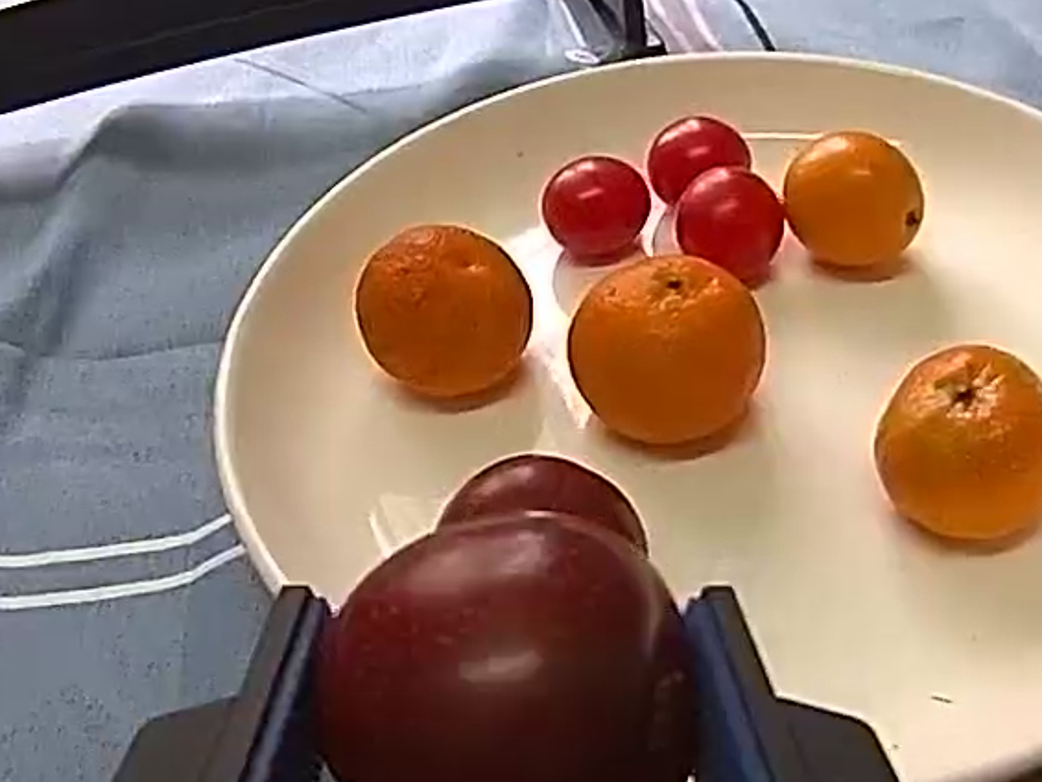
Is the claim 'the dark red smooth fruit near (502, 688) is nearer the camera than the smooth orange fruit near (666, 338)' true?
Answer: Yes
To make the smooth orange fruit near (666, 338) as far from the camera as the dark red smooth fruit near (502, 688), which way would the smooth orange fruit near (666, 338) need to move, away from the camera or toward the camera?
Answer: Toward the camera
In pixel coordinates where y counts downward from the top row, which of the dark red smooth fruit near (502, 688) or the smooth orange fruit near (666, 338) has the larger y value?
Answer: The dark red smooth fruit
Should a rope on the white plate near (983, 663) be pulled rightwards to centre it in the frame?
Answer: No
Viewed upside down, would the smooth orange fruit near (666, 338) look lower in the photo than the dark red smooth fruit near (502, 688)?
Answer: Yes
Sweeping your gaze from the left side of the picture, which of the smooth orange fruit near (666, 338) or the dark red smooth fruit near (502, 688) would you notice earlier?
Answer: The dark red smooth fruit
